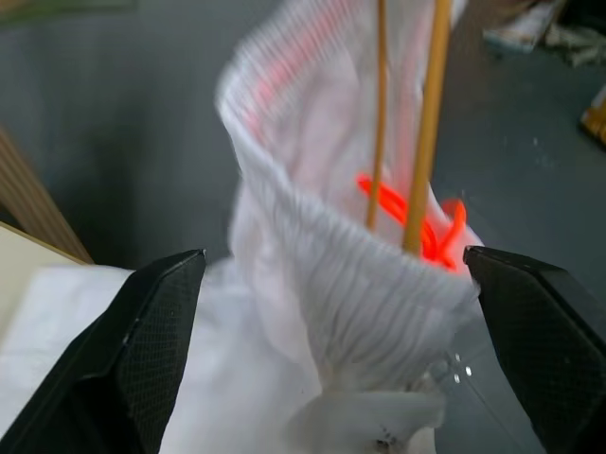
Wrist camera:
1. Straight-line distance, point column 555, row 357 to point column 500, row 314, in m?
0.017 m
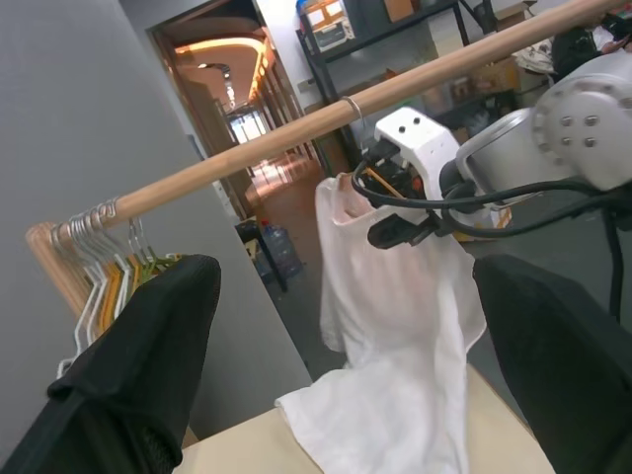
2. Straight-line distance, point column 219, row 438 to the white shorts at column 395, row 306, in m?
0.283 m
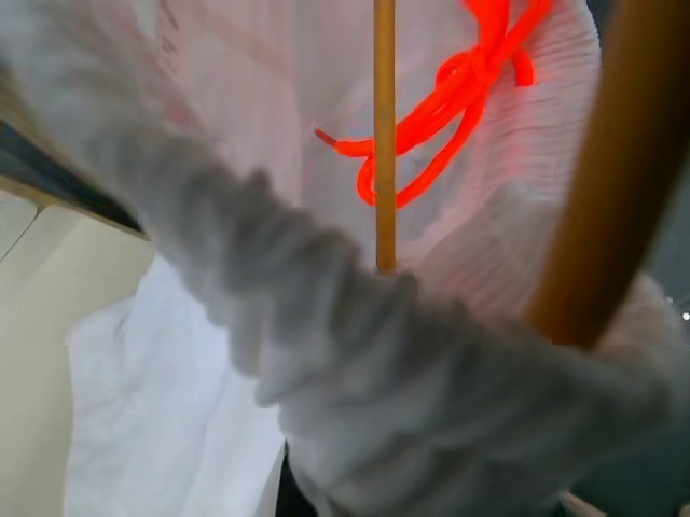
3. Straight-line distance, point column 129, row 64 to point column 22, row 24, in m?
0.019 m
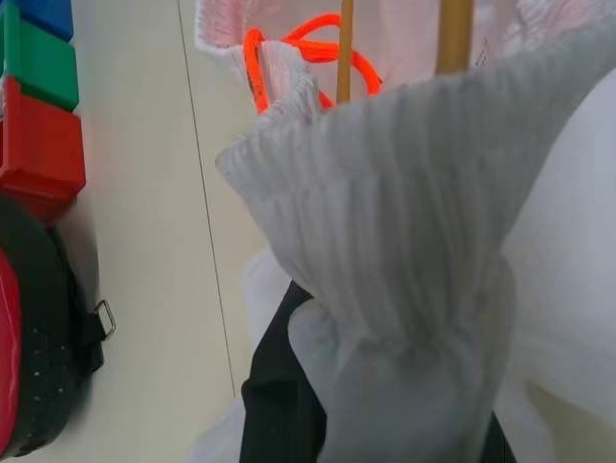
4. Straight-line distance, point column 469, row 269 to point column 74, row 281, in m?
0.374 m
